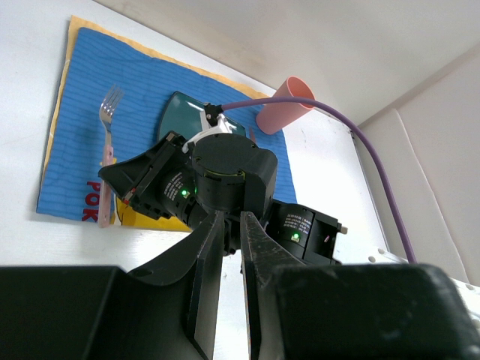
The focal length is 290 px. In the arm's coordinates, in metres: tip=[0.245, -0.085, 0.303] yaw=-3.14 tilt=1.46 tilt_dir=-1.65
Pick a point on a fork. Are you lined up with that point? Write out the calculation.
Fork: pixel (114, 95)
Where the gripper would land if it went straight down: (98, 301)
Offset right in the image ≈ -0.056 m (measured in the arm's xy plane; from this camera angle, the point appears right of the landing spot)
Offset up in the image ≈ 0.288 m
Image right, in the arm's axes = (cos(yaw), sin(yaw)) = (cos(-3.14), sin(-3.14)) = (-1.000, -0.002)
Image up, in the arm's axes = (-sin(yaw), cos(yaw)) = (0.002, -1.000)
Move = offset right × image right + offset up × image up = -0.056 × (-1.000, -0.002) + 0.288 × (0.002, -1.000) = (0.057, -0.288) m
New position = tip + move = (0.245, -0.085) + (0.057, -0.288) = (0.302, -0.373) m
Length of the move = √(0.057² + (-0.288)²) = 0.294 m
Lined up (within 0.02 m)? 0.294 ≥ 0.02, so no
